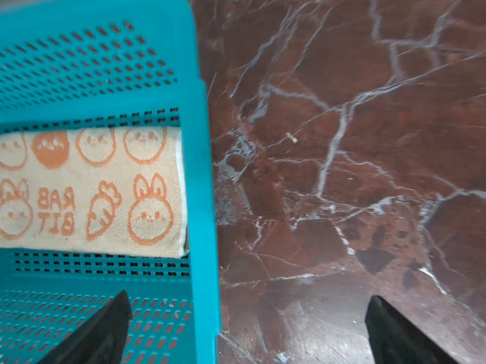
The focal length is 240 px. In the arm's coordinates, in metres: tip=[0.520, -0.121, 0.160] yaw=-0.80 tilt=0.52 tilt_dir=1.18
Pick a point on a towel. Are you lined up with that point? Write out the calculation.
Towel: pixel (84, 190)
Going straight down, the gripper lands at: (277, 228)
Offset right in the image ≈ -0.202 m
Offset up in the image ≈ 0.035 m
Image right, in the arm's axes = (cos(yaw), sin(yaw)) = (cos(-0.80), sin(-0.80)) = (0.697, -0.717)
Image up, in the arm's axes = (-sin(yaw), cos(yaw)) = (0.717, 0.697)
Move = offset right × image right + offset up × image up = -0.202 × (0.697, -0.717) + 0.035 × (0.717, 0.697) = (-0.116, 0.169) m
Goal = tip + move = (0.520, -0.121) + (-0.116, 0.169) = (0.404, 0.048) m
Length of the move = √((-0.116)² + 0.169²) = 0.205 m
Lined up (within 0.02 m)? 0.205 ≥ 0.02, so no
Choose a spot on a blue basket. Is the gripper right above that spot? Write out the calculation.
Blue basket: pixel (87, 59)
Going straight down, the gripper lands at: (277, 228)
Offset right in the image ≈ -0.151 m
Offset up in the image ≈ 0.139 m
Image right, in the arm's axes = (cos(yaw), sin(yaw)) = (cos(-0.80), sin(-0.80)) = (0.697, -0.717)
Image up, in the arm's axes = (-sin(yaw), cos(yaw)) = (0.717, 0.697)
Move = offset right × image right + offset up × image up = -0.151 × (0.697, -0.717) + 0.139 × (0.717, 0.697) = (-0.006, 0.205) m
Goal = tip + move = (0.520, -0.121) + (-0.006, 0.205) = (0.514, 0.084) m
Length of the move = √((-0.006)² + 0.205²) = 0.205 m
Lined up (within 0.02 m)? 0.205 ≥ 0.02, so no
